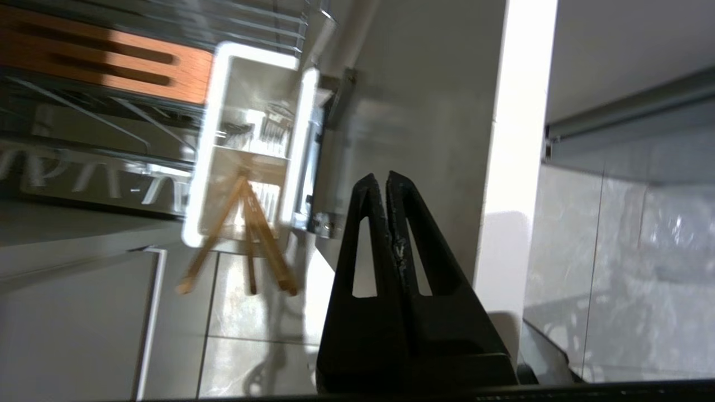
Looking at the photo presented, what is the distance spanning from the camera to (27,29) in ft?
0.920

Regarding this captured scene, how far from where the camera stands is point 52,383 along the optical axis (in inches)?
10.27

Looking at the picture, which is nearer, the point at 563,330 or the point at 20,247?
the point at 20,247

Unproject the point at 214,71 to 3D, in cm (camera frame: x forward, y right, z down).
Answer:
(29.5, -11.5, -11.1)

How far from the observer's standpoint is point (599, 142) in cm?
79.9

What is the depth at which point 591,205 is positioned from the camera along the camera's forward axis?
3.326 ft

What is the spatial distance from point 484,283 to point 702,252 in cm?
136.6

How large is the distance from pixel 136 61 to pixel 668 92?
770 mm

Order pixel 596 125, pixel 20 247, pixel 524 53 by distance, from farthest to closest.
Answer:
pixel 596 125 > pixel 20 247 > pixel 524 53

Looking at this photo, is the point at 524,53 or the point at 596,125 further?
the point at 596,125

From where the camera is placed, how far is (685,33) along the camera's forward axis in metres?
0.496

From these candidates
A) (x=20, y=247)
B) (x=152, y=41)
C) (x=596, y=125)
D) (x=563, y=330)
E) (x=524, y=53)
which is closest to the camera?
(x=524, y=53)

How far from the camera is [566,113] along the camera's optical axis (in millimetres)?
818

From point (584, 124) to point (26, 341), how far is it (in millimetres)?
935

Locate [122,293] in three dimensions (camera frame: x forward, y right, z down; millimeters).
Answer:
(359, -232, 85)

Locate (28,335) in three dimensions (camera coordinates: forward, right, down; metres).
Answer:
(0.229, -0.207, 0.081)

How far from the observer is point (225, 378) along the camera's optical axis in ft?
2.766

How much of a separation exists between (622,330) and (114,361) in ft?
4.009

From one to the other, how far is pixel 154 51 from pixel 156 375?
0.409m

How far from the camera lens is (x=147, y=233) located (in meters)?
0.412

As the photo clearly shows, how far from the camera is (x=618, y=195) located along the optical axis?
1.028 m

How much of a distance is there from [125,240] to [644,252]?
1258 mm
